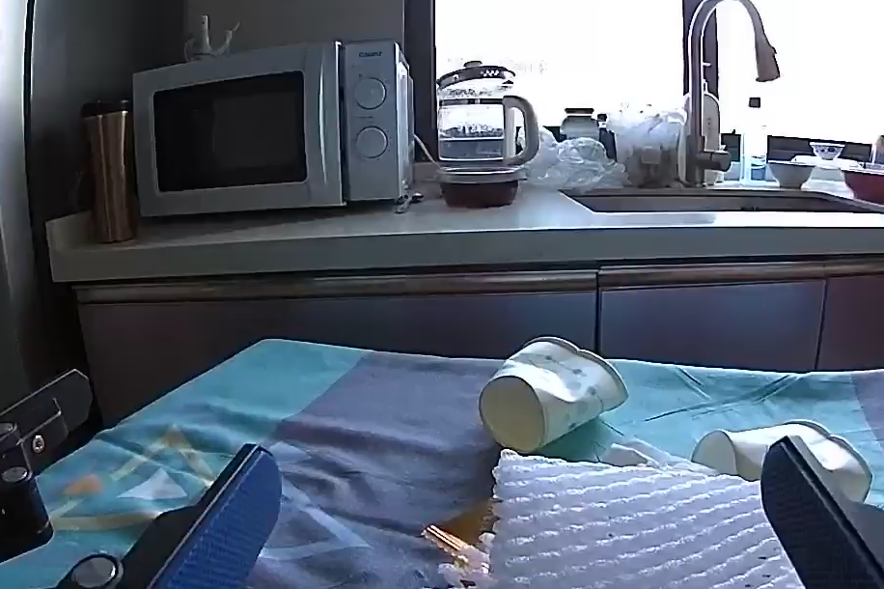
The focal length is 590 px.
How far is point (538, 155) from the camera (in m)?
1.147
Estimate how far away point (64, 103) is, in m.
0.664
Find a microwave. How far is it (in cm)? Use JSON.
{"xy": [307, 123], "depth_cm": 79.1}
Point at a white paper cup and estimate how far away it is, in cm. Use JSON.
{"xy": [553, 384], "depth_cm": 36.9}
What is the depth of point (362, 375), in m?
0.485
